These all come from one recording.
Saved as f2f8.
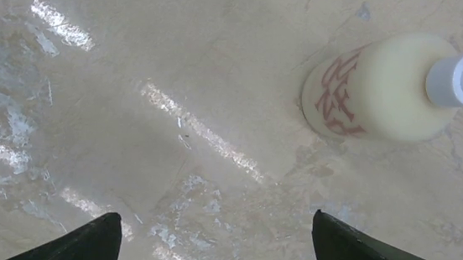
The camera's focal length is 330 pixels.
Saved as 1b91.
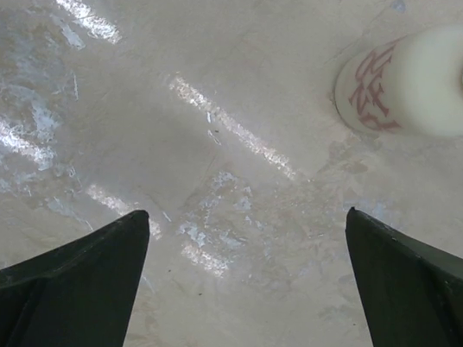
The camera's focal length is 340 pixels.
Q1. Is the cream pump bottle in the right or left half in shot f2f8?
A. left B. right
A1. B.

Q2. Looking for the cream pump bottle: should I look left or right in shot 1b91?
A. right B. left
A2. A.

